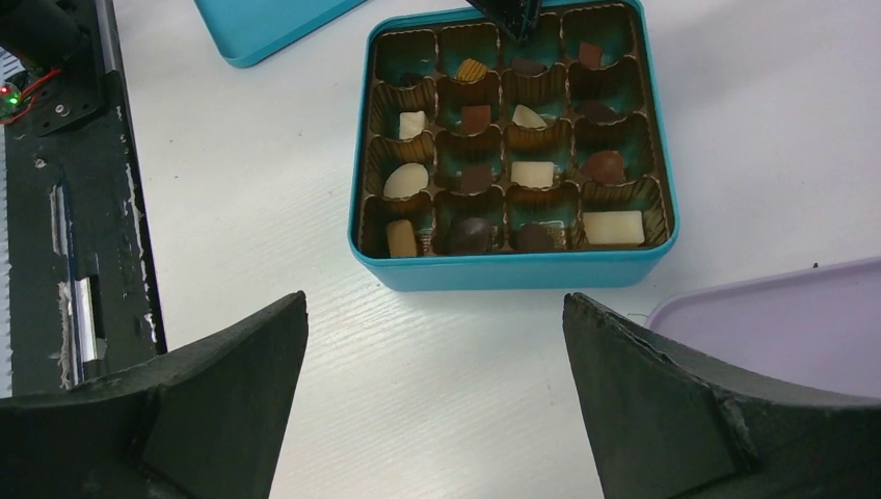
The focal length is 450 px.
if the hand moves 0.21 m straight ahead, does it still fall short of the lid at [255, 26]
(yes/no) Yes
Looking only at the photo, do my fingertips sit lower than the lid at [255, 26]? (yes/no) Yes
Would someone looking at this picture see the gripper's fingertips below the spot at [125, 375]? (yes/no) No
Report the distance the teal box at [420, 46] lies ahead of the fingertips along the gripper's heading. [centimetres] Around 22.8 cm
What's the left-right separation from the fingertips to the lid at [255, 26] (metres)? Left 0.170 m
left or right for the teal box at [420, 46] Left
